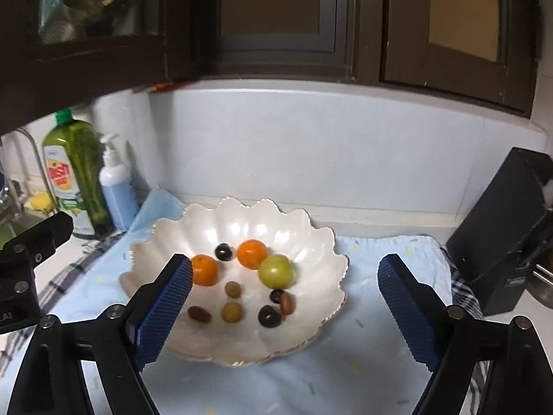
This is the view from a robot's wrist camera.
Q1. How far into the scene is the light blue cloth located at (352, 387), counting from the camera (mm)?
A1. Maybe 215 millimeters.

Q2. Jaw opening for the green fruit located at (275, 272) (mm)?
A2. I'd estimate 46 millimeters.

